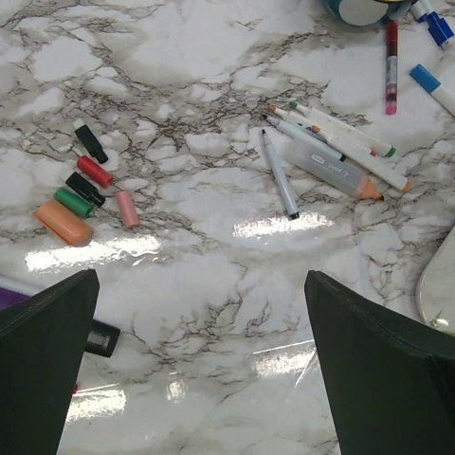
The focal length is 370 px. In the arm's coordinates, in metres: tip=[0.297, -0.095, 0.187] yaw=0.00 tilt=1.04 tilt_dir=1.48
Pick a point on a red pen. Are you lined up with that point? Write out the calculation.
Red pen: at (391, 27)
Going straight down, the gripper lands at: (176, 285)
Gap right in the image ≈ 0.213 m
Gap up in the image ≈ 0.261 m
Image right, in the arm's axes = (cos(yaw), sin(yaw)) = (cos(0.00), sin(0.00)) = (1.000, 0.000)
Image up, in the arm's axes = (-sin(yaw), cos(yaw)) = (0.000, 1.000)
Move = gap right × image right + gap up × image up = 0.213 × (1.000, 0.000) + 0.261 × (0.000, 1.000) = (0.213, 0.261) m
New position = tip + move = (0.297, -0.095) + (0.213, 0.261) = (0.510, 0.166) m
Distance to move = √(0.213² + 0.261²) = 0.337 m
Lined up (within 0.02 m)? 0.337 ≥ 0.02, so no
